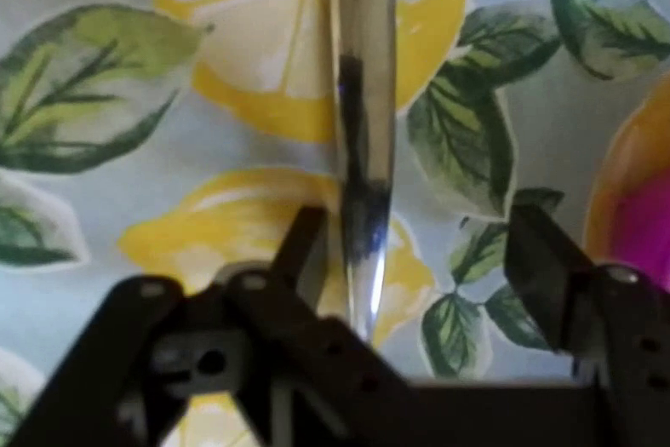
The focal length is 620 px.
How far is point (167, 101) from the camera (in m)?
0.15
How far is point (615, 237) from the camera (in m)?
0.18
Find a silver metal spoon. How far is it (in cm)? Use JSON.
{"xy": [365, 71], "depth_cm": 15.5}
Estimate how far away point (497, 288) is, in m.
0.19
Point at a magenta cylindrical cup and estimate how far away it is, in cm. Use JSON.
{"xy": [659, 216], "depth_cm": 16.5}
